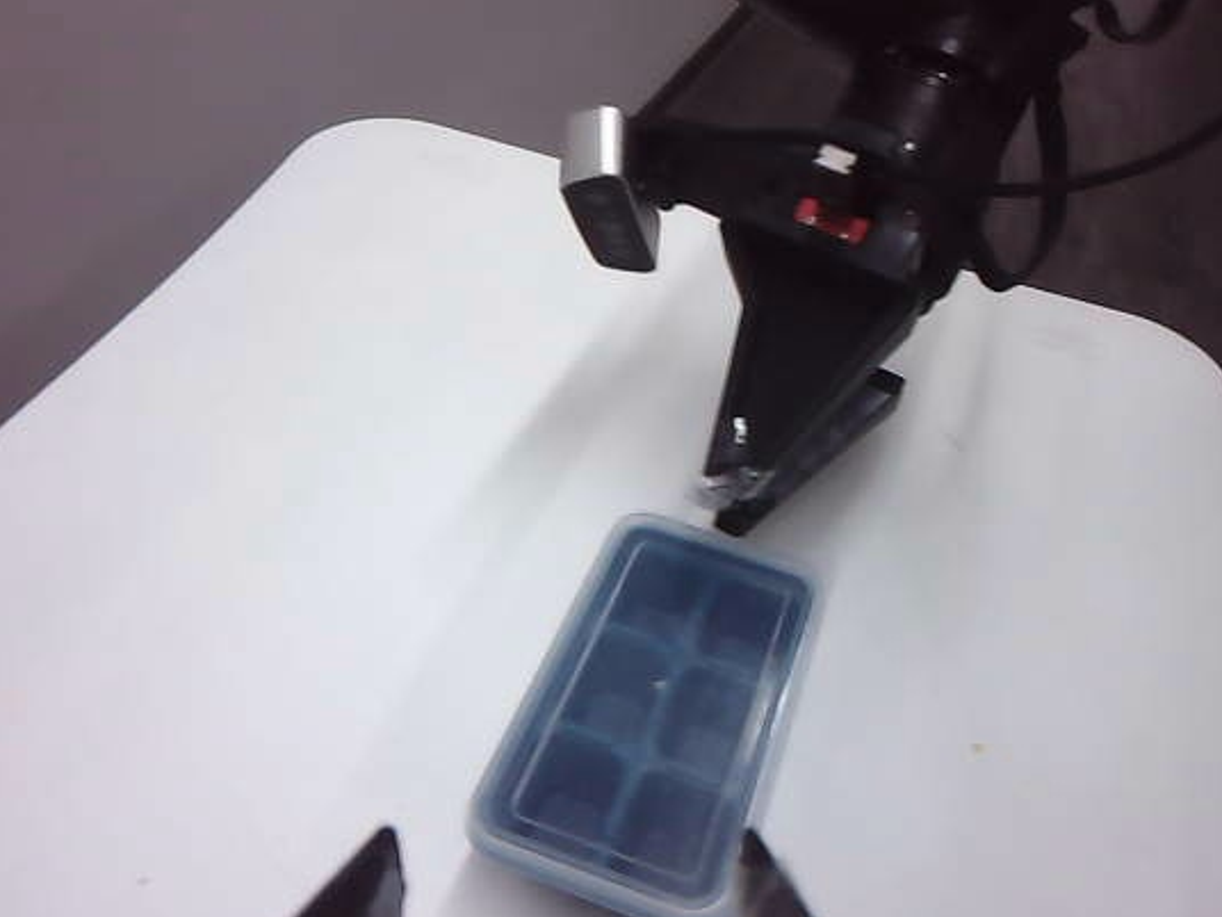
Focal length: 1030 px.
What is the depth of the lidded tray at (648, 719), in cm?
28.4
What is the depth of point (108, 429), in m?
0.38
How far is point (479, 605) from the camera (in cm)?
33.7
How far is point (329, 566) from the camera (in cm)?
34.4
